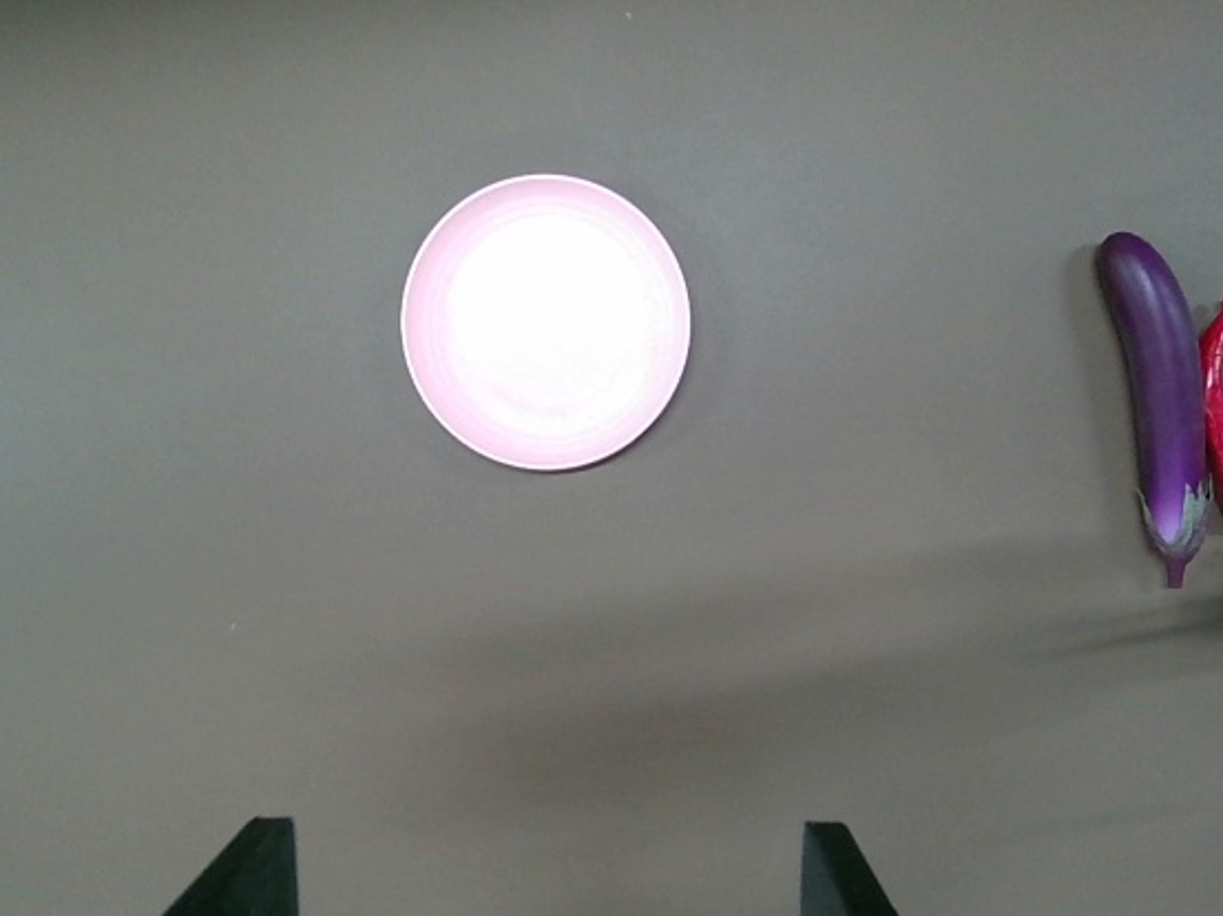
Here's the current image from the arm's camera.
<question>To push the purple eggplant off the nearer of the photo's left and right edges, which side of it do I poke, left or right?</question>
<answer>Left.</answer>
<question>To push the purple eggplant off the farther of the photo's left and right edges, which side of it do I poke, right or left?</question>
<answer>Right.</answer>
